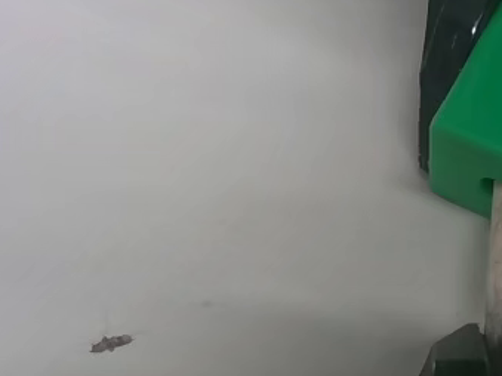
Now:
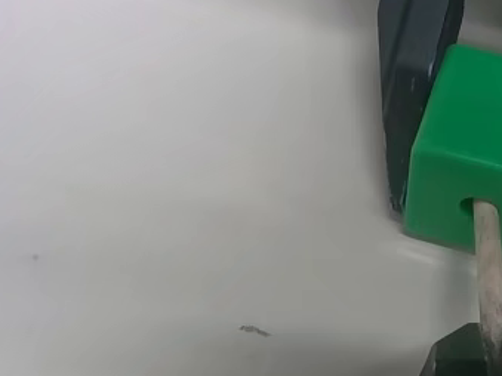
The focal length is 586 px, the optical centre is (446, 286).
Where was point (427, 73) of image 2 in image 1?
moved
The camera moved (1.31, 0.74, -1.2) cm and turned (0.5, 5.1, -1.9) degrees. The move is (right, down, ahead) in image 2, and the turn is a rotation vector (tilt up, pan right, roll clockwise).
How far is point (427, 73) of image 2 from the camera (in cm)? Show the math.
Match in image 1: it moved, so can't triangulate
Depth by eye ≈ 11.8 cm
